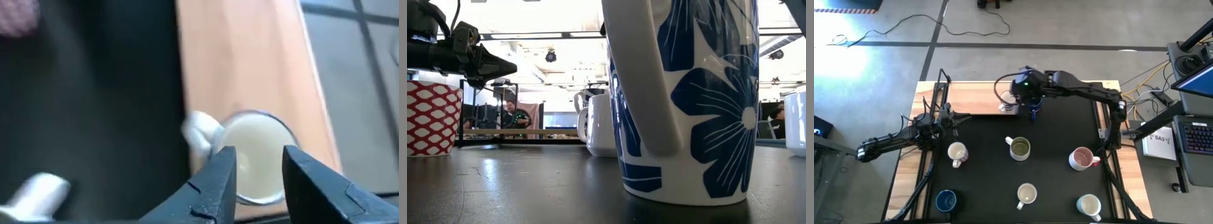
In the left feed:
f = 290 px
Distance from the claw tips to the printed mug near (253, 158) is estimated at 14.9 centimetres.
